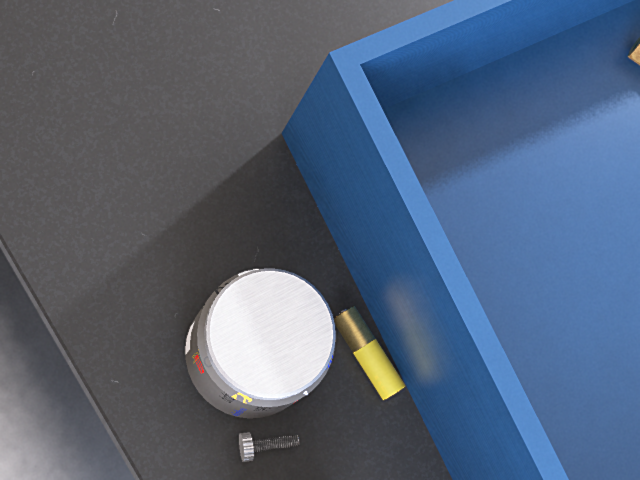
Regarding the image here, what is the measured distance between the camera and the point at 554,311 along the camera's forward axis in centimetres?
107.6

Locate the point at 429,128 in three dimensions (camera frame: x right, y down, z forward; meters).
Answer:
(0.078, -0.080, 1.088)

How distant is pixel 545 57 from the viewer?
1.117m

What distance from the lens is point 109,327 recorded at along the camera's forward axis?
101.6 centimetres

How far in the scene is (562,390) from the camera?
106.4cm

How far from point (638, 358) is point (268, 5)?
1.196ft

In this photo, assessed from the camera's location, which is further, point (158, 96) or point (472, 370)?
point (158, 96)

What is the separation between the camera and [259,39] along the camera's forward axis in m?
1.081

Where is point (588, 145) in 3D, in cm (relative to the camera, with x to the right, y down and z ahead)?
(19.6, -6.9, 110.9)

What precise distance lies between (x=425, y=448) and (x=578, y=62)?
30.9 centimetres

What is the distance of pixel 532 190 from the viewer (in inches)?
43.02

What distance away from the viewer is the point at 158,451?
1004 mm

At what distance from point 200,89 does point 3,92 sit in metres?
0.135

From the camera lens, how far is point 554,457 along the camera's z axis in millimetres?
878

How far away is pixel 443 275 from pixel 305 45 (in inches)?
10.50

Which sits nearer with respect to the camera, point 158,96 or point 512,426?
point 512,426

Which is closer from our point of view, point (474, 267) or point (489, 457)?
point (489, 457)
